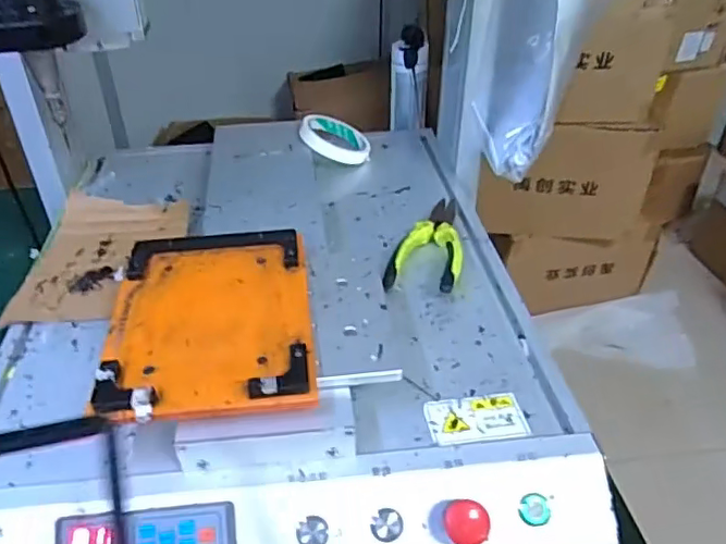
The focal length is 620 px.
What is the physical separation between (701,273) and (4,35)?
1979 mm

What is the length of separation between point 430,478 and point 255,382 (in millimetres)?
136

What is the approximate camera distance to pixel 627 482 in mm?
1716

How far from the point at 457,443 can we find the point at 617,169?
1.290 metres

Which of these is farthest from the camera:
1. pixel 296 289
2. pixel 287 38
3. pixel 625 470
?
pixel 287 38

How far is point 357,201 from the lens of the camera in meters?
0.700

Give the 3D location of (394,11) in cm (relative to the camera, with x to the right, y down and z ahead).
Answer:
(10.6, -88.9, 211.5)

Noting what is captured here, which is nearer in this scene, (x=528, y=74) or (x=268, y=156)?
(x=528, y=74)

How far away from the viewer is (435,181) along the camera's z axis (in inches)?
29.13

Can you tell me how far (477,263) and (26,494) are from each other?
0.426m

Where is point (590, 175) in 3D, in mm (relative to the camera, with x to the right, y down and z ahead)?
(560, -238, 1565)

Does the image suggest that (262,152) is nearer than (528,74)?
No

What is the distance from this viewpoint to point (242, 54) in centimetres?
217.8

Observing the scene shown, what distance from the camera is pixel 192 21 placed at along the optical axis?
6.765 feet

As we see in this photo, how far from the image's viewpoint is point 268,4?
6.812 feet

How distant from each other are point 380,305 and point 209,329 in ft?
0.444

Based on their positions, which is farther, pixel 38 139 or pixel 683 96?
pixel 683 96

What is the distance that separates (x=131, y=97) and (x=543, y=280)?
1.538 m

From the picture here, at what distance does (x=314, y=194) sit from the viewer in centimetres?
66.6

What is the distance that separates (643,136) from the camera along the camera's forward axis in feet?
4.892

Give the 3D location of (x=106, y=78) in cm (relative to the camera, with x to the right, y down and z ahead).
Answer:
(-89.3, -67.1, 208.7)

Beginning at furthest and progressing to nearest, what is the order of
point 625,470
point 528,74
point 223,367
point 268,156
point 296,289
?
point 625,470, point 268,156, point 528,74, point 296,289, point 223,367

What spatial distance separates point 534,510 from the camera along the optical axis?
42.1cm
